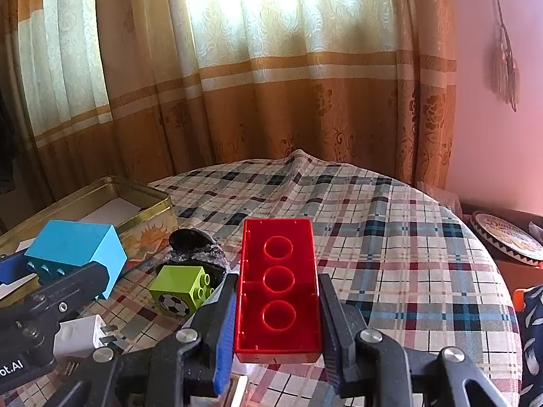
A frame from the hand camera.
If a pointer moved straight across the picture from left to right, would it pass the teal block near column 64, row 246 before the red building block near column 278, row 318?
yes

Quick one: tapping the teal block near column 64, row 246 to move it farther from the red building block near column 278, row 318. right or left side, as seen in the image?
right

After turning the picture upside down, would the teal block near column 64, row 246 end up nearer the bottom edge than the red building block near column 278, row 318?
yes

